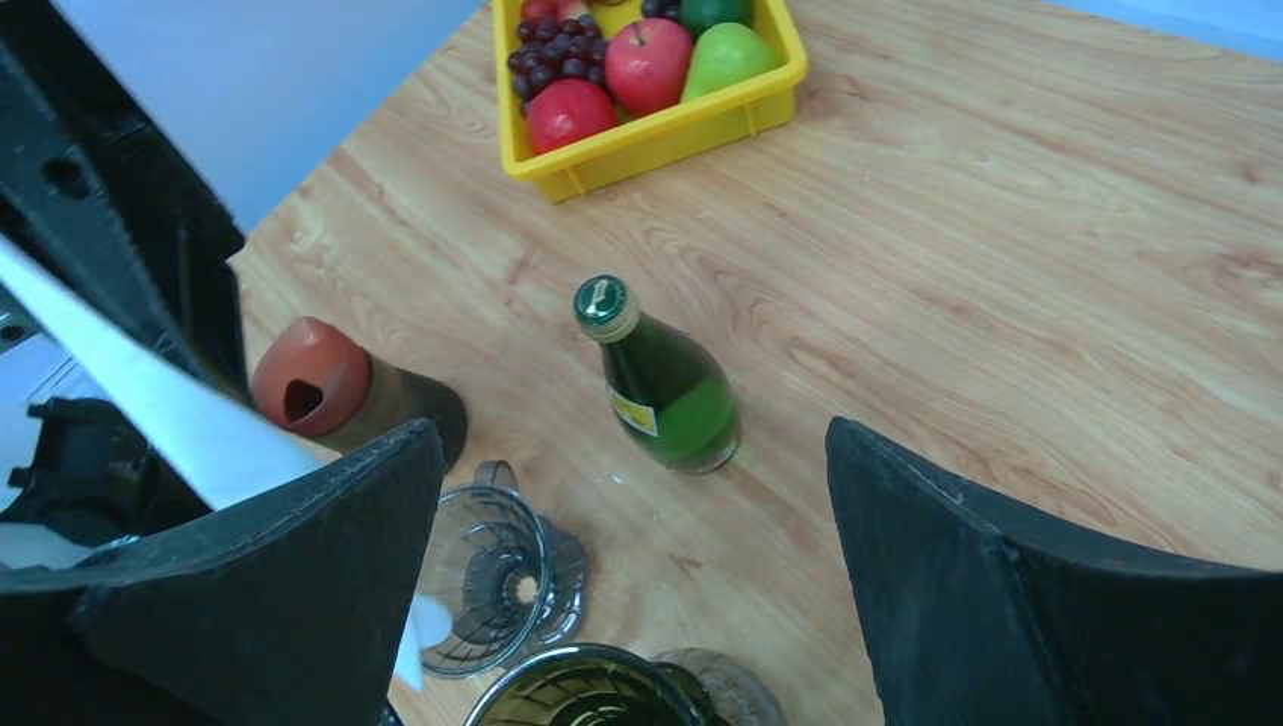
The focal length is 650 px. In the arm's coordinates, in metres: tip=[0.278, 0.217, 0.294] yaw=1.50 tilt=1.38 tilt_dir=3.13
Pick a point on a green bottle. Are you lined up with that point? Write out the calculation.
Green bottle: at (666, 378)
Going straight down, the gripper lands at: (762, 601)
Offset right in the image: about -0.023 m
Offset up in the image: about 0.091 m
Image right, in the arm's axes = (cos(yaw), sin(yaw)) = (cos(1.50), sin(1.50)) = (0.071, 0.997)
Image up, in the arm's axes = (-sin(yaw), cos(yaw)) = (-0.997, 0.071)
Move = offset right * image right + offset up * image up = -0.023 * (0.071, 0.997) + 0.091 * (-0.997, 0.071) = (-0.092, -0.016) m
Target = tip + move = (0.278, 0.217) + (-0.092, -0.016) = (0.186, 0.201) m
Distance to move = sqrt((-0.092)^2 + (-0.016)^2) = 0.093 m
Lined up (within 0.02 m)? 0.093 >= 0.02, so no
